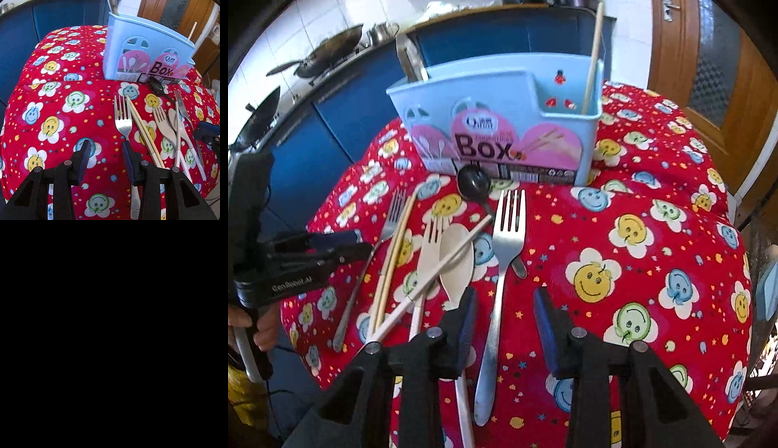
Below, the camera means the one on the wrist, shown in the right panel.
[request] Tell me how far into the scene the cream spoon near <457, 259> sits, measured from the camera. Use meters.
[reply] It's roughly 0.156 m from the lens.
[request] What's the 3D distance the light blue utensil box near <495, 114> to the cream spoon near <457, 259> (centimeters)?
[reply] Somewhere around 11.4 cm.
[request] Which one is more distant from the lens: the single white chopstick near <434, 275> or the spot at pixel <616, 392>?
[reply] the single white chopstick near <434, 275>
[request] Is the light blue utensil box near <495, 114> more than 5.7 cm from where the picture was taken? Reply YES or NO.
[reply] YES
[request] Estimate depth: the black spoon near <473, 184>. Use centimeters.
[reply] 18.2 cm or so.
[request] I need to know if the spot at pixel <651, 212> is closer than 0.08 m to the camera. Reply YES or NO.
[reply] NO
